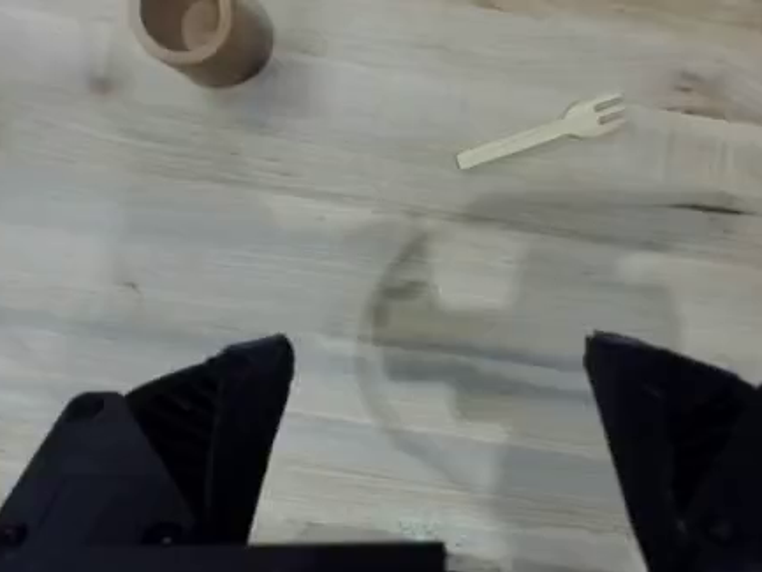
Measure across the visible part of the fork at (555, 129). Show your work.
Actual size ≈ 11.4 cm
Endpoints: (456, 163), (625, 107)
Size in the image = √((625 − 456)² + (163 − 107)²) = 178 px
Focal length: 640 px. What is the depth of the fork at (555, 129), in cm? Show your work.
Distance = focal length × actual size / size in the image = 640 × 11.4 / 178 = 41.0 cm
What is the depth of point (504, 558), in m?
0.450
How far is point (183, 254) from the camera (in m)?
0.429
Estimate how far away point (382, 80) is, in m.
0.415
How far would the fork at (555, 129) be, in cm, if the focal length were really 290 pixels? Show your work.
Distance = focal length × actual size / size in the image = 290 × 11.4 / 178 = 18.6 cm
